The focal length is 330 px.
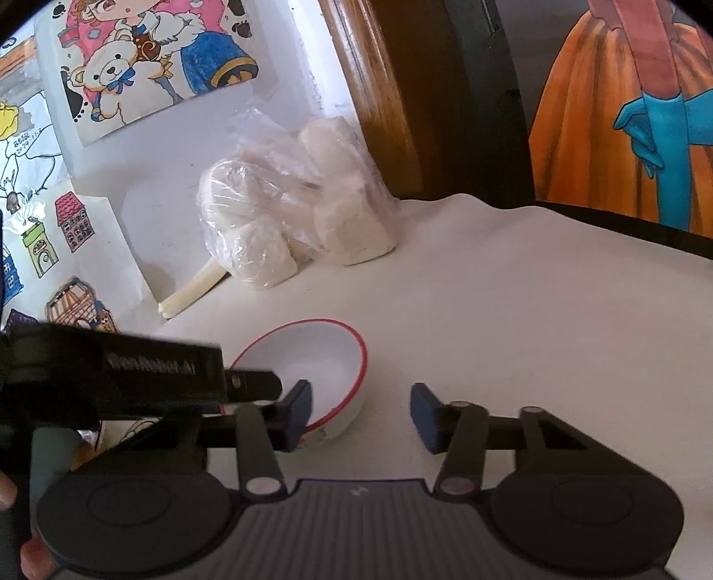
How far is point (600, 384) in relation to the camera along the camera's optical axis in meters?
0.14

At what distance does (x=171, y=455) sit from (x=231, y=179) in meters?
0.29

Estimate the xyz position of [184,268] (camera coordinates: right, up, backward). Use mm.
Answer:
(-217, 50, -364)

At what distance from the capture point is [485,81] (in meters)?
0.45

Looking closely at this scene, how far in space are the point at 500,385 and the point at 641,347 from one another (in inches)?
3.99

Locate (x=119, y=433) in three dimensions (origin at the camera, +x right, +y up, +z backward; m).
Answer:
(-0.211, -0.109, -0.215)

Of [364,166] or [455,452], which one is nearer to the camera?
[455,452]

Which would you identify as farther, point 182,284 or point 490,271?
point 182,284

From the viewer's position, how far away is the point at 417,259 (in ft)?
1.00

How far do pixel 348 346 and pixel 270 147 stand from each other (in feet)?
0.67

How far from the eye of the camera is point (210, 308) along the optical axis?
13.44 inches

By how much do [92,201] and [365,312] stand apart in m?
0.32

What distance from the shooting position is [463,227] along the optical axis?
1.070ft

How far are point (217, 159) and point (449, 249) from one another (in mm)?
303

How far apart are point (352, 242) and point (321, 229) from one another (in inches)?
1.27

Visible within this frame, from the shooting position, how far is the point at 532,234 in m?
0.28

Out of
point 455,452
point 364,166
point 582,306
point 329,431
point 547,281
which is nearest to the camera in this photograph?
point 455,452

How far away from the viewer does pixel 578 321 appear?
0.19 meters

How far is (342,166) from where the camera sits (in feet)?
0.96

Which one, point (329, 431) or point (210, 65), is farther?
point (210, 65)

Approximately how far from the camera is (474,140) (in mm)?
514

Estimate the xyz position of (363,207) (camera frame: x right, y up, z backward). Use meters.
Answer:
(0.003, 0.090, -0.284)

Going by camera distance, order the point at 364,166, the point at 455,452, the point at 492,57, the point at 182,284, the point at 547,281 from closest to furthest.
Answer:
1. the point at 455,452
2. the point at 547,281
3. the point at 364,166
4. the point at 182,284
5. the point at 492,57
